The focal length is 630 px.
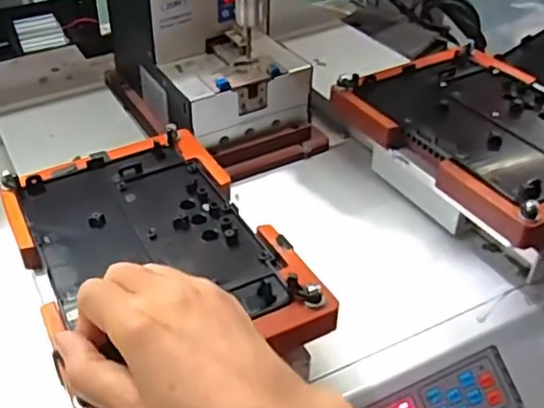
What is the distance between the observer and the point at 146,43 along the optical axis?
567 millimetres

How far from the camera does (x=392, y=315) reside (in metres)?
0.46

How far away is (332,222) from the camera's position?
538mm

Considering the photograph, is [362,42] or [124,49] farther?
[362,42]

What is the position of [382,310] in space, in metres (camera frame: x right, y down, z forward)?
(0.076, 0.075, 0.465)

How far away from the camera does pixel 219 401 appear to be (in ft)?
0.87

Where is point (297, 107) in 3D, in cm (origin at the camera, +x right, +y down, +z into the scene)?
(2.2, -9.0, 59.3)

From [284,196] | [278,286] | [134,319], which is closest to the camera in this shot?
[134,319]

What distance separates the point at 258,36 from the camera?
0.61 metres

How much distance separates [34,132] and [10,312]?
0.20m

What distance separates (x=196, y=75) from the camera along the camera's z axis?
1.822ft

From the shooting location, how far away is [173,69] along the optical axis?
0.56m

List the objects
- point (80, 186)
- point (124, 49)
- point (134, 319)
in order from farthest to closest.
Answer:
point (124, 49) > point (80, 186) > point (134, 319)

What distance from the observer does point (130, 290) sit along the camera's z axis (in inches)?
11.59

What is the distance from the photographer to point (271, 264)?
0.40 meters

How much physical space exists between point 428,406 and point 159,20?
371mm

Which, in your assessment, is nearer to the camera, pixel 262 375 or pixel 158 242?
pixel 262 375

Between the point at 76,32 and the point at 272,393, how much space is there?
2.804 feet

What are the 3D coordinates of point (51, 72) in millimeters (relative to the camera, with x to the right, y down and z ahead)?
(-242, -144, 655)

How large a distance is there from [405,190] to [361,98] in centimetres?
8.8

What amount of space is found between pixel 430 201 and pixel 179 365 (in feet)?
1.00
